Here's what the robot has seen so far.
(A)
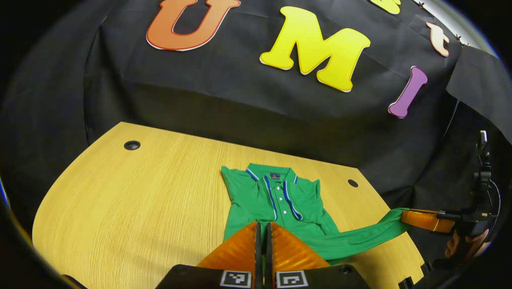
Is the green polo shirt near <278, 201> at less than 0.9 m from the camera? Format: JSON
{"estimate": true}
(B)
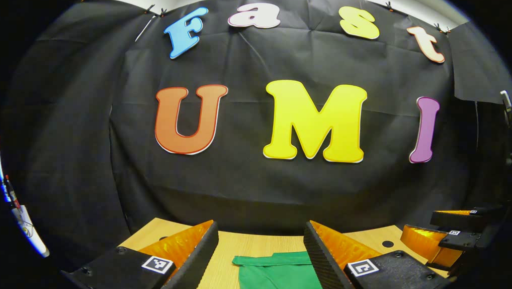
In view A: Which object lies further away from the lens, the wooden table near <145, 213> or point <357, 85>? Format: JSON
{"estimate": "point <357, 85>"}
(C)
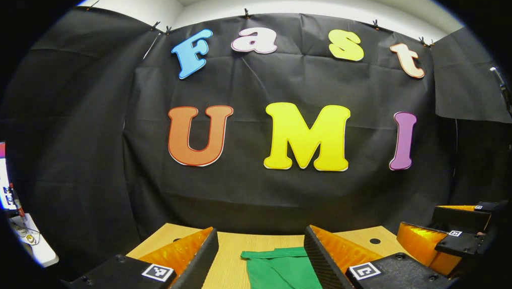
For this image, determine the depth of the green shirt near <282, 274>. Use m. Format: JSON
{"estimate_m": 0.311}
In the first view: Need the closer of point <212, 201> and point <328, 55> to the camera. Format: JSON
{"estimate": "point <212, 201>"}
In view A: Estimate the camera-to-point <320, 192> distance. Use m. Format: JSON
{"estimate_m": 0.446}
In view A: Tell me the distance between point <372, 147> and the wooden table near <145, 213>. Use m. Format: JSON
{"estimate_m": 0.864}
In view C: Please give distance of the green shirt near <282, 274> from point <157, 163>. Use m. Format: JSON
{"estimate_m": 0.690}
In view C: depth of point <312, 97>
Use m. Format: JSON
{"estimate_m": 0.597}
